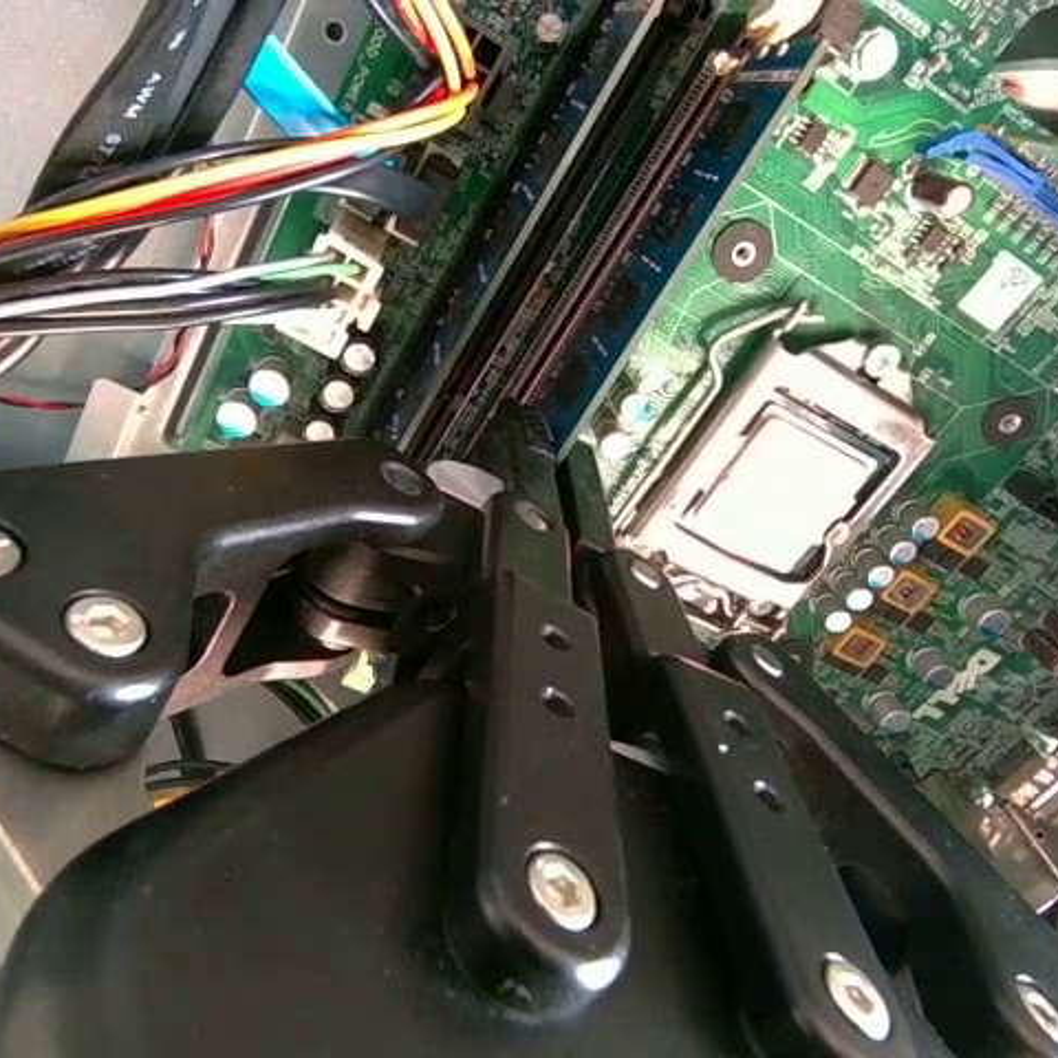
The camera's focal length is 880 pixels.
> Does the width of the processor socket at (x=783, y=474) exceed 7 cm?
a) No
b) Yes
a
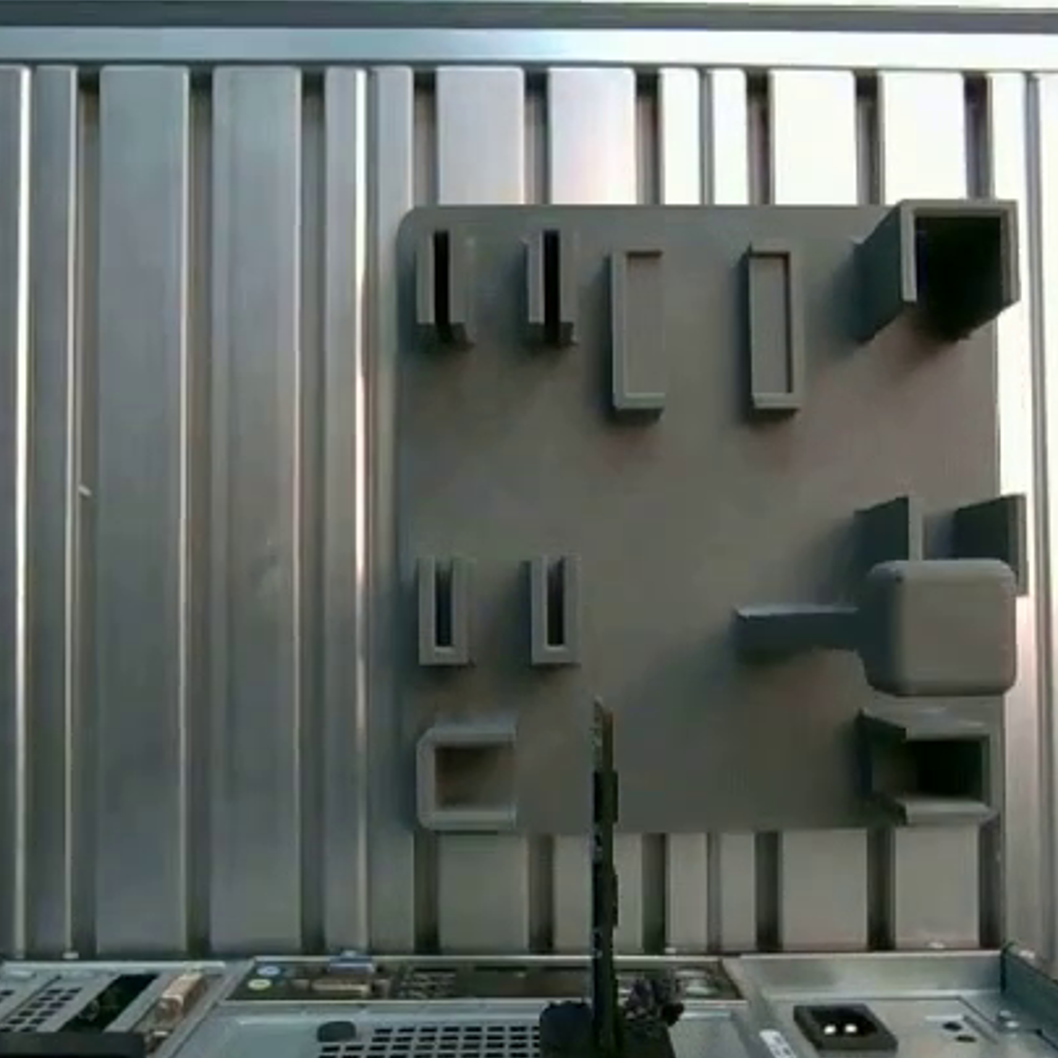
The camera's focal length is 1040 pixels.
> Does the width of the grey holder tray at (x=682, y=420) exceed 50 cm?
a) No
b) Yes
a
